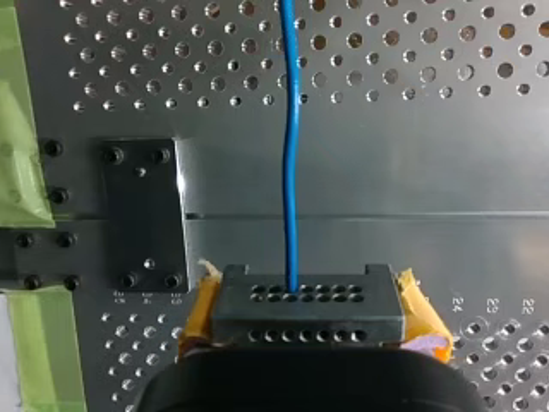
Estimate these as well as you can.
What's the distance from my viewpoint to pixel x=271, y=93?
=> Looking through the camera, pixel x=271, y=93 is about 30.3 cm away.
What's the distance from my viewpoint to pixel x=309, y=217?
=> Looking through the camera, pixel x=309, y=217 is about 31.5 cm away.
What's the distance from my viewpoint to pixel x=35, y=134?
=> Looking through the camera, pixel x=35, y=134 is about 33.8 cm away.
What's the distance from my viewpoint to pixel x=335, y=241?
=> Looking through the camera, pixel x=335, y=241 is about 31.4 cm away.
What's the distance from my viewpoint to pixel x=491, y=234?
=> Looking through the camera, pixel x=491, y=234 is about 29.5 cm away.
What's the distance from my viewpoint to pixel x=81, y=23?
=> Looking through the camera, pixel x=81, y=23 is about 31.7 cm away.
